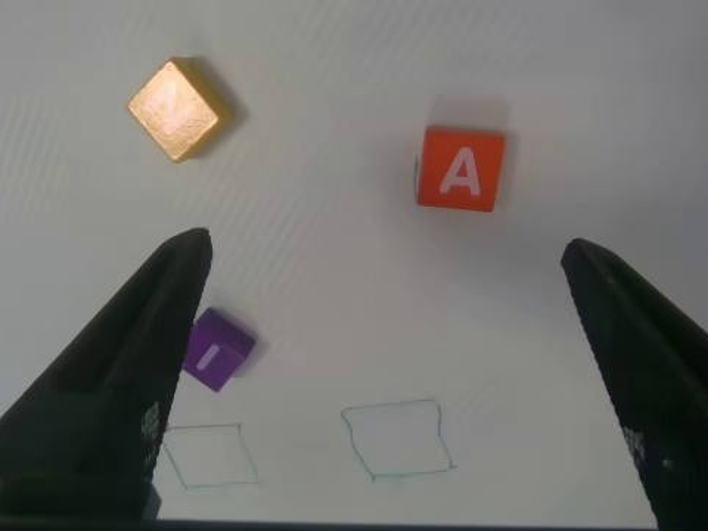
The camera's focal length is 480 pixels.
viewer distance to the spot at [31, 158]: 8.6 inches
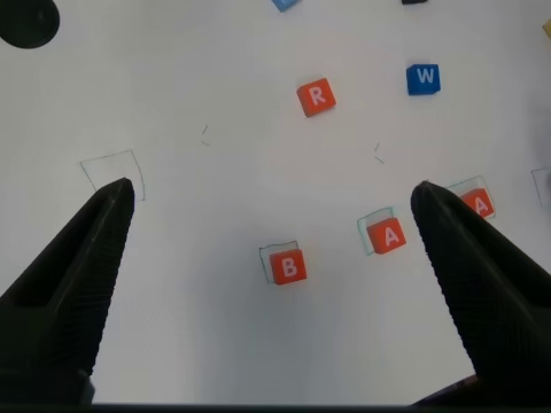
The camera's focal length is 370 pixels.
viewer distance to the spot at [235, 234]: 14.4 inches
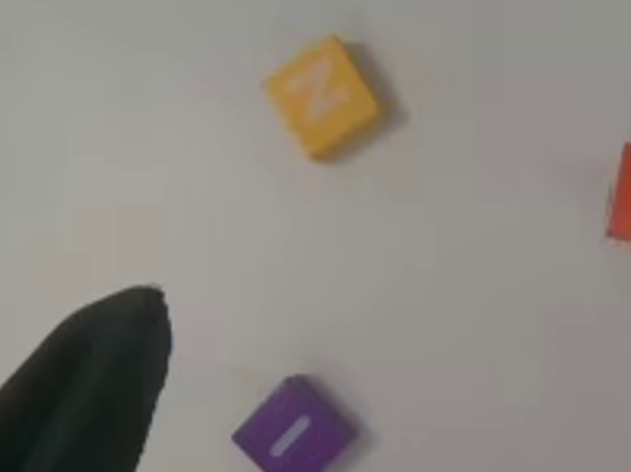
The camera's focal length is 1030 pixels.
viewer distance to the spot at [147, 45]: 15.0 inches
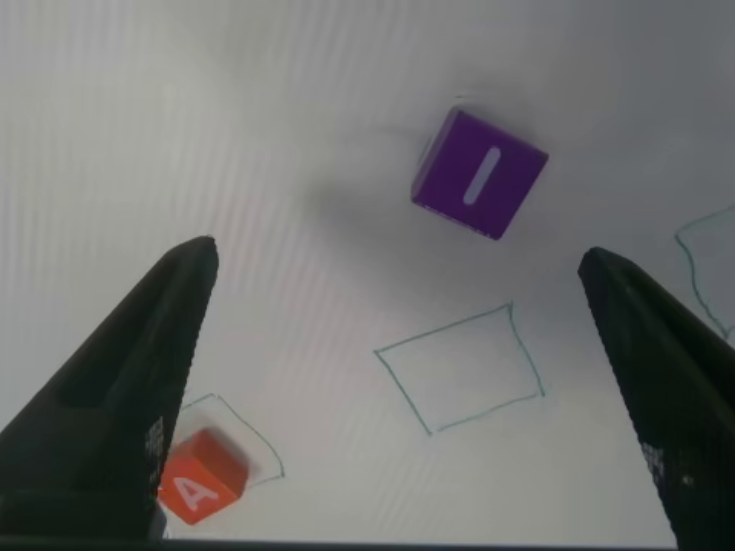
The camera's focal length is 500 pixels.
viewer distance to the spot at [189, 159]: 6.3 inches
